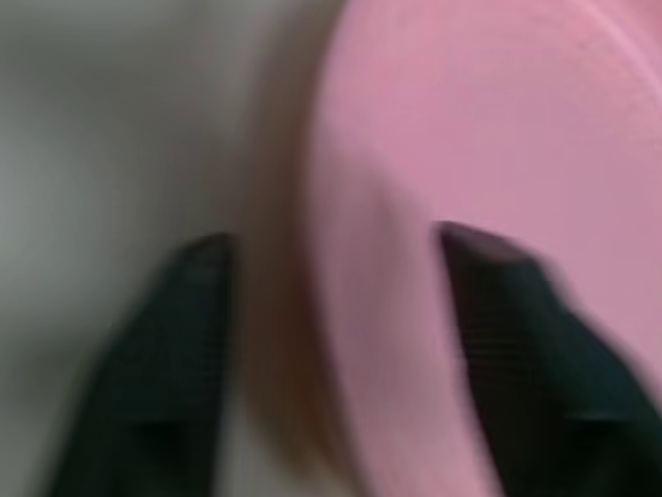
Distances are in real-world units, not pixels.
Prompt: Straight-line distance, the spot at (151, 26) to the spot at (570, 343)?
Response: 3.6 in

Prompt: Is the spot at (10, 228) nearer than 7.8 in to the camera or not? (Y/N)
Response: Y

Prompt: Give me the direct distance from the spot at (446, 148) to the spot at (26, 50).
Response: 3.9 in

Prompt: Depth order question: does the spot at (26, 50) come after the spot at (446, 148) going away from the camera? (Y/N)
Response: N

Prompt: How far apart, point to point, are the spot at (538, 281) and the spot at (10, 228)?
Response: 3.2 in

